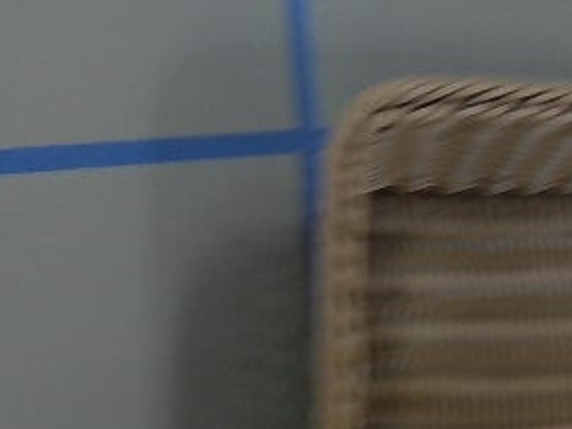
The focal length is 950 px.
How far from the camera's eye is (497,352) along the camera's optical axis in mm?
429

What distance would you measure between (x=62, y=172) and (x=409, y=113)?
0.443 feet

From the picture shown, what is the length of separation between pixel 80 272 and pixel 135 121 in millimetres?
66

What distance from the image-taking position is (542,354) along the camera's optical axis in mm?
439

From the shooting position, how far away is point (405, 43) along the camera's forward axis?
17.27 inches

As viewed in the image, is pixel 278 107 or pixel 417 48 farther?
pixel 417 48

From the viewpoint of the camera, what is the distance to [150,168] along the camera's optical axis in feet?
1.26

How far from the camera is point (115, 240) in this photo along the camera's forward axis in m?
0.38

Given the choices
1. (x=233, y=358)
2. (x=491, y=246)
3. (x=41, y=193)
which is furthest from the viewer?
(x=491, y=246)

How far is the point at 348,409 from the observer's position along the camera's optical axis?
34.6cm

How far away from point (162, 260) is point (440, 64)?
16.1cm

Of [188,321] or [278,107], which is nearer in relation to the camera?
[188,321]

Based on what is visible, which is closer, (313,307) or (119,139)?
(119,139)

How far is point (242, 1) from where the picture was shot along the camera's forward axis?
407 millimetres

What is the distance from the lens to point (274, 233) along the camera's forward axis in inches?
15.88

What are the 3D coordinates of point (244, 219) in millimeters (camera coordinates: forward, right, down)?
(398, -18, 2)

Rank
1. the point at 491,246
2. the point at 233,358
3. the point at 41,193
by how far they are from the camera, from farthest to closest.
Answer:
the point at 491,246 > the point at 233,358 > the point at 41,193

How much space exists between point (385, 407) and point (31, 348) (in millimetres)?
150

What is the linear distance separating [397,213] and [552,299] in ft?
0.29

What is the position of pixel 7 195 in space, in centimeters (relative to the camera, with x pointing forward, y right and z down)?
(35.9, -10.8, -0.8)

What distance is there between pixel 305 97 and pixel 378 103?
68 millimetres

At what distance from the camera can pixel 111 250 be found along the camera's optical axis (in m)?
0.37

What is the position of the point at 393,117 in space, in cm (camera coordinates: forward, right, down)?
(35.5, 3.9, -3.5)
